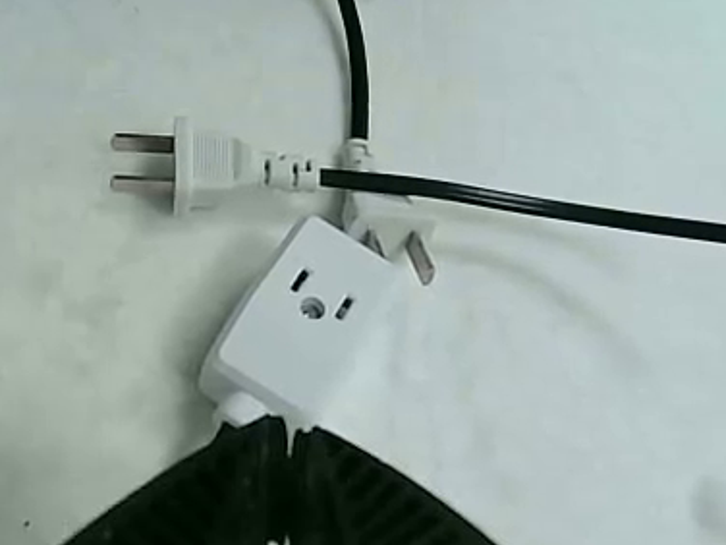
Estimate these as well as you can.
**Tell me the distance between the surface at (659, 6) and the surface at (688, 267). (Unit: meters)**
That's roughly 0.131 meters.

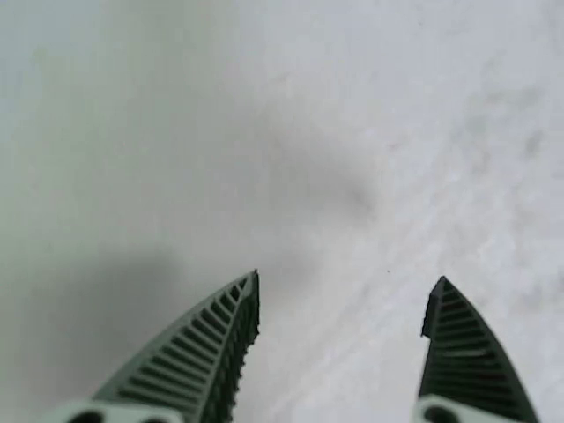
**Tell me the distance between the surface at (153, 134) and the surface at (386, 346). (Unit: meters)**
That's roughly 0.118 meters.

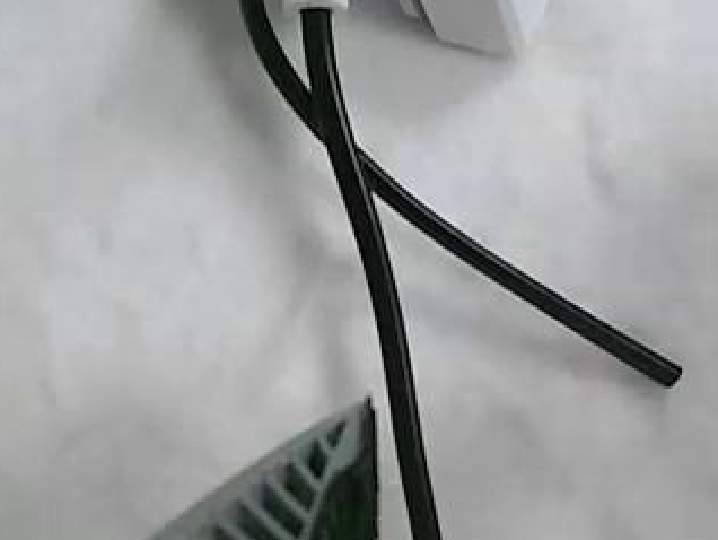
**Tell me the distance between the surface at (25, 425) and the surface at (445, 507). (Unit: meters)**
That's roughly 0.074 meters.

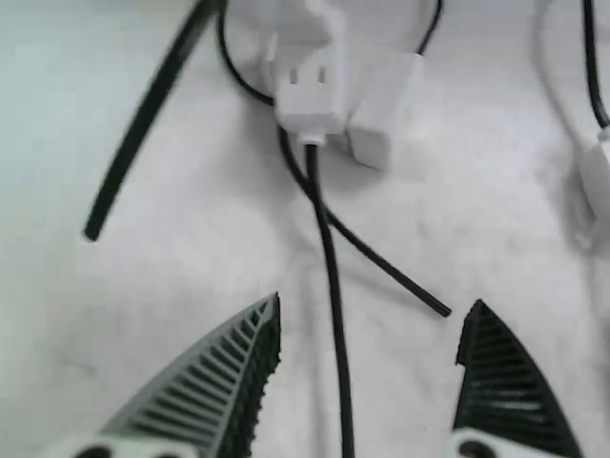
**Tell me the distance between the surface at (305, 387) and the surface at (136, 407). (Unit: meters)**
That's roughly 0.096 meters.

